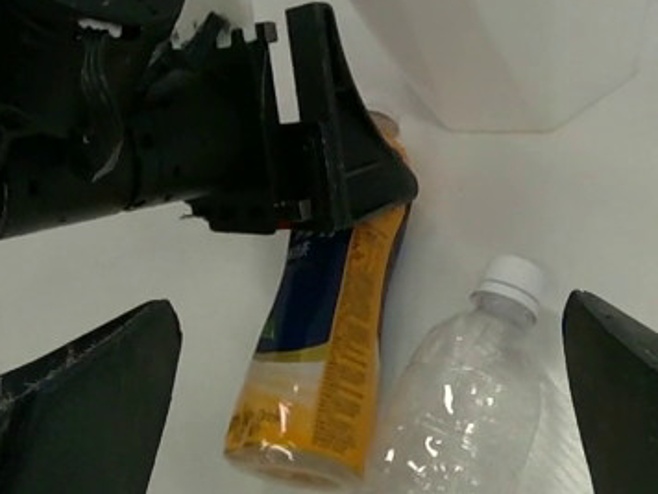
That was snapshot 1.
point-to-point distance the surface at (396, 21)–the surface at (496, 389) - 19 centimetres
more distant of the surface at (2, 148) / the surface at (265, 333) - The surface at (265, 333)
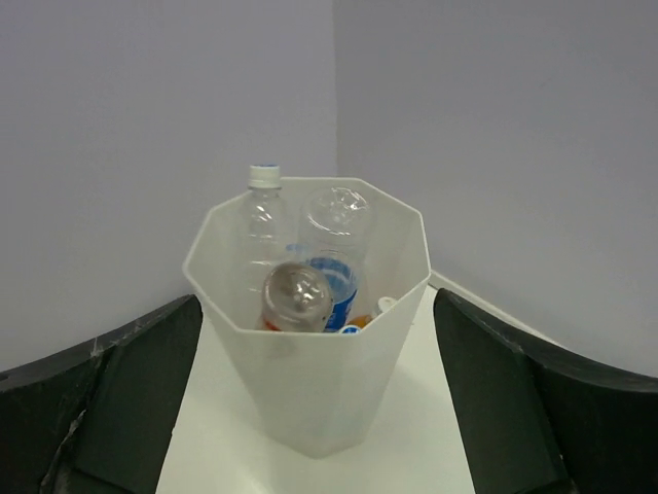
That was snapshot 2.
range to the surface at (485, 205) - 60 centimetres
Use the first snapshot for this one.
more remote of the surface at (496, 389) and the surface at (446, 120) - The surface at (446, 120)
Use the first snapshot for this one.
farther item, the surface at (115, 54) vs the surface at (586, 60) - The surface at (586, 60)
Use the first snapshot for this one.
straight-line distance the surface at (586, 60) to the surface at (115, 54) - 25 centimetres
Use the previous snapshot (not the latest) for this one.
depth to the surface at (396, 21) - 36 centimetres
